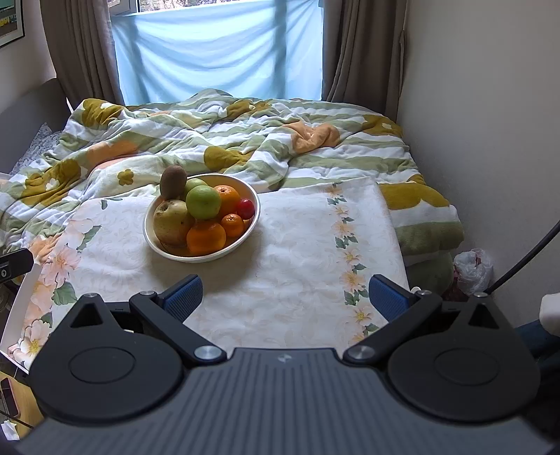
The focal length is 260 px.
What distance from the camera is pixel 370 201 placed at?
453 millimetres

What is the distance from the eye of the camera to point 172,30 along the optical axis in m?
1.129

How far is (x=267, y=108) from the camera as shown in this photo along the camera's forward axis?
1.096 metres

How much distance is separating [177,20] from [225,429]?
1682 millimetres

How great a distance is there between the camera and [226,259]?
14.72 inches

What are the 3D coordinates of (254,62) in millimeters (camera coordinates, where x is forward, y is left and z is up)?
(1322, 167, 895)

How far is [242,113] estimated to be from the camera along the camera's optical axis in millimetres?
1136

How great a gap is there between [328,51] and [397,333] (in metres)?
1.445

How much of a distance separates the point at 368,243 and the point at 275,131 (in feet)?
2.121

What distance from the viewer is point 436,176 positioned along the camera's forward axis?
93.7 centimetres

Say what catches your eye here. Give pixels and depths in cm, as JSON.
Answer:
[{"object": "fruit bowl", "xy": [200, 255], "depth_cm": 34.9}]

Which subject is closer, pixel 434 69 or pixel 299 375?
pixel 299 375

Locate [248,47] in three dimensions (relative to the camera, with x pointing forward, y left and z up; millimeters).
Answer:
(1252, 199, 965)

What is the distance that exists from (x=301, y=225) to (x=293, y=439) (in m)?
0.392

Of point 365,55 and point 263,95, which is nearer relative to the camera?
point 365,55

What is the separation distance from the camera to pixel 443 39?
700 mm

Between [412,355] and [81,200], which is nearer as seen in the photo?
[412,355]

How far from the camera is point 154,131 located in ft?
2.999
